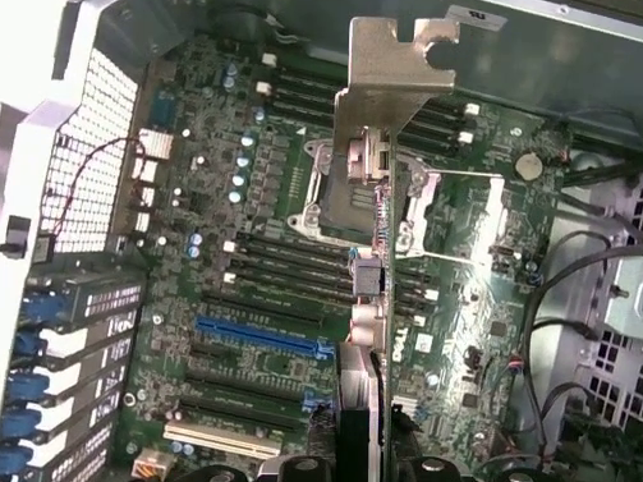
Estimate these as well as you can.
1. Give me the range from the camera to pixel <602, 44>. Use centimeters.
Estimated at 24.1 centimeters.
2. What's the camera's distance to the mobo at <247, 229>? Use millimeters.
Around 373 millimeters.
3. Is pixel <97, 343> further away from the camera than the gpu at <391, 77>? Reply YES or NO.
YES
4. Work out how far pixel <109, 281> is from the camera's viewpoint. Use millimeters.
I'd say 307 millimeters.
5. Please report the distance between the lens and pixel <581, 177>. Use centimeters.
Roughly 38.1 centimeters from the viewpoint.
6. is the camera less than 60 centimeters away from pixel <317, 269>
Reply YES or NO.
YES
